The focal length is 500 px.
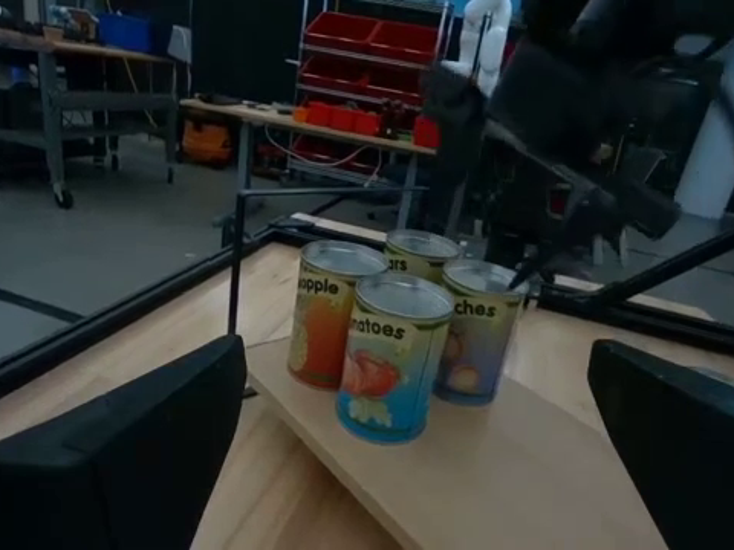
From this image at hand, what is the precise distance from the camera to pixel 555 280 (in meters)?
0.798

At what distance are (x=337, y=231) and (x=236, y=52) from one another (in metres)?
3.567

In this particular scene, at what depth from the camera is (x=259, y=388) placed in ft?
1.249

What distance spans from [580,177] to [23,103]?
425.0cm

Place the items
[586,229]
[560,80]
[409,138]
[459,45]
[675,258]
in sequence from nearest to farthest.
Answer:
[560,80]
[586,229]
[675,258]
[459,45]
[409,138]

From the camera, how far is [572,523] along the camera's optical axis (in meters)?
0.292

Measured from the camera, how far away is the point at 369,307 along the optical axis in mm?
310

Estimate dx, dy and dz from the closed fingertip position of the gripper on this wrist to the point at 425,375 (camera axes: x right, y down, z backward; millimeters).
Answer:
(25, 46, -217)

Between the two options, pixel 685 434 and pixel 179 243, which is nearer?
pixel 685 434

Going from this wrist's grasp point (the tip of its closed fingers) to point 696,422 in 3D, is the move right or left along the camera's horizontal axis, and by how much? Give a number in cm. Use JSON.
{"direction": "right", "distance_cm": 3.8}

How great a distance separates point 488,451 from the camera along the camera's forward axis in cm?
34.3

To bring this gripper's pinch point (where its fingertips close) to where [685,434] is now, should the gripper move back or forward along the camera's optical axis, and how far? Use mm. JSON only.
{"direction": "back", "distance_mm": 31}

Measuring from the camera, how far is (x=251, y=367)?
0.394 meters

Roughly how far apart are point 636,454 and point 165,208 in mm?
3876

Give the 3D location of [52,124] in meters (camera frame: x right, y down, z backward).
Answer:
(-2.101, -1.008, -3.366)

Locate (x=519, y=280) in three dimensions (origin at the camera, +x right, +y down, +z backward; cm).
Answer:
(10.3, 0.4, -33.2)

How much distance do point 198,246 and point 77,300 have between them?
886 millimetres

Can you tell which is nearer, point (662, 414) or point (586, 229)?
point (662, 414)

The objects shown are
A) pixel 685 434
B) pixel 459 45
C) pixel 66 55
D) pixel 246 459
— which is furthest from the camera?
pixel 66 55

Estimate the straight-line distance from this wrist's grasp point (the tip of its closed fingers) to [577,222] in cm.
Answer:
22.7

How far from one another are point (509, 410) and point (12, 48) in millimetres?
4338

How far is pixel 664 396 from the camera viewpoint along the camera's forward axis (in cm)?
8.2

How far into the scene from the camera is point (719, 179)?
4.572m

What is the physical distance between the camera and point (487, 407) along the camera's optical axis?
39.5 centimetres

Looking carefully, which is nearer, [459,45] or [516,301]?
[516,301]

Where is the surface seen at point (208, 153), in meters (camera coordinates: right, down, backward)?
(-1.474, -1.134, -4.675)

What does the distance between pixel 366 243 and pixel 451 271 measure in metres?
0.479
